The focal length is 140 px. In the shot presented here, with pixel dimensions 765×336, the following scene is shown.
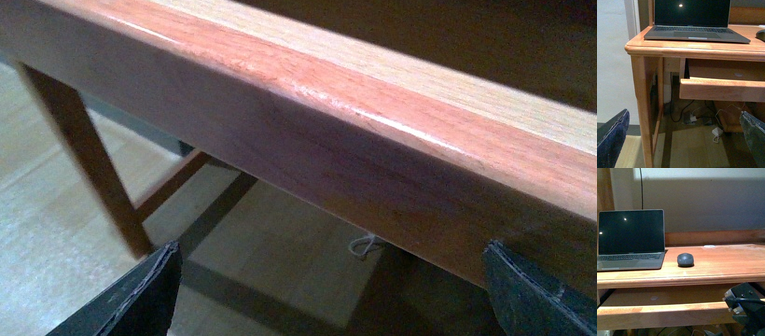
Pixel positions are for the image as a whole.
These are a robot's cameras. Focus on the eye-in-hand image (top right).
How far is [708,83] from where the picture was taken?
1.002 feet

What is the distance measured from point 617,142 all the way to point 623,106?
2.555 ft

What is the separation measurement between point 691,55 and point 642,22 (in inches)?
15.73

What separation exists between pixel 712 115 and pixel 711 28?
0.80 metres

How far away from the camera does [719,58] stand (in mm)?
346

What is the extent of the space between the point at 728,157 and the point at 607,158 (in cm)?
96.8

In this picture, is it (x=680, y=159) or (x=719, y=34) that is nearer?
(x=719, y=34)

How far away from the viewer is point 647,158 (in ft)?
2.05

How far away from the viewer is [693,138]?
3.184 ft

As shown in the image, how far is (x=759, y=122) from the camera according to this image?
0.285 ft

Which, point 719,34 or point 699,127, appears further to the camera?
point 699,127

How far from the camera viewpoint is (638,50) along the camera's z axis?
1.093 feet

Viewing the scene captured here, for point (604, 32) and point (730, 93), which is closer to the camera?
point (730, 93)

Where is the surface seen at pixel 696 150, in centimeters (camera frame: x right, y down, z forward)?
(10.2, 43.1, 89.5)

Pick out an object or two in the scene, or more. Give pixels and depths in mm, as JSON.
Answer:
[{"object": "floor", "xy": [700, 115], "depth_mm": 1168}]

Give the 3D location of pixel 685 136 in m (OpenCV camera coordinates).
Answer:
(0.030, 0.371, 0.980)

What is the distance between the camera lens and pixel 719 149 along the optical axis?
92.0cm

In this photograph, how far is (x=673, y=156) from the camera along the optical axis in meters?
0.85
